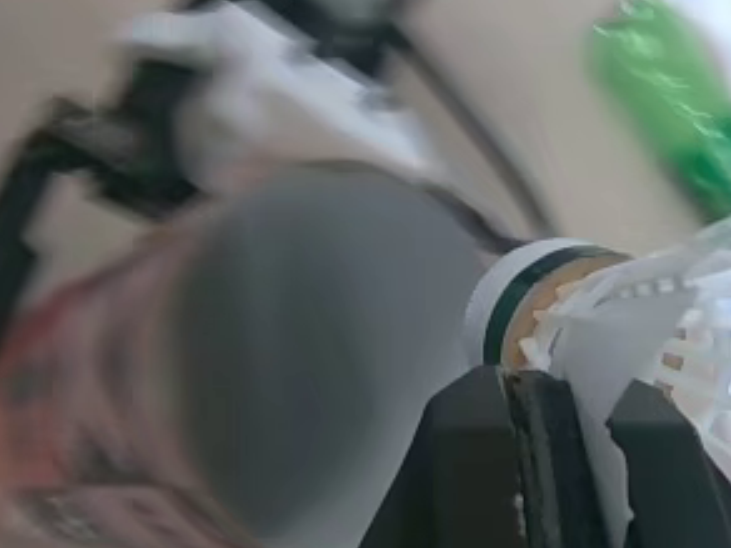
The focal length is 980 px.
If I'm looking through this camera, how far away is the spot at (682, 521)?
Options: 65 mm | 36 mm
65 mm
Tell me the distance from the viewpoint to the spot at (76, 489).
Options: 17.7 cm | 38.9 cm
17.7 cm
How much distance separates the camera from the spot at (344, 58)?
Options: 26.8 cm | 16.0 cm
26.8 cm
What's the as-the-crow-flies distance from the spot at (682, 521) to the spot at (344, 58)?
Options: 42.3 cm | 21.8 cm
21.8 cm
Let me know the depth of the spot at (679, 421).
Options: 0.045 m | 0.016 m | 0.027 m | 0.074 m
0.074 m
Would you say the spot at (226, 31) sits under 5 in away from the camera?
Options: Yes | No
No
